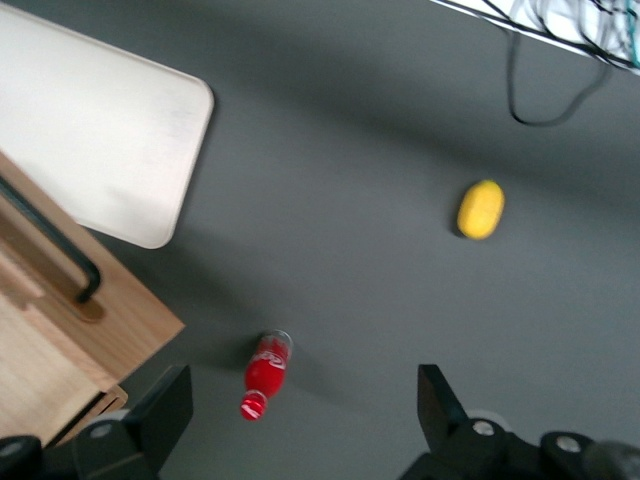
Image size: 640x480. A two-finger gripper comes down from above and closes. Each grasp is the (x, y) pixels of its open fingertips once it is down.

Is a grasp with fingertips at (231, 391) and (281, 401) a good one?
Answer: Yes

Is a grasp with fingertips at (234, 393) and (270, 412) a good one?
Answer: Yes

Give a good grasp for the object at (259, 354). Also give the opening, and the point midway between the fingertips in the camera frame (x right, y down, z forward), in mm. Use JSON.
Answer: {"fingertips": [[239, 377], [278, 410]], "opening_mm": 64, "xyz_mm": [-80, 189, 474]}

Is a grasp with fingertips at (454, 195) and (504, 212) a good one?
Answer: Yes

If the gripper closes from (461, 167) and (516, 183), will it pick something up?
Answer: No

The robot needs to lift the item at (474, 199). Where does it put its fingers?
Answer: [[449, 202], [503, 219]]

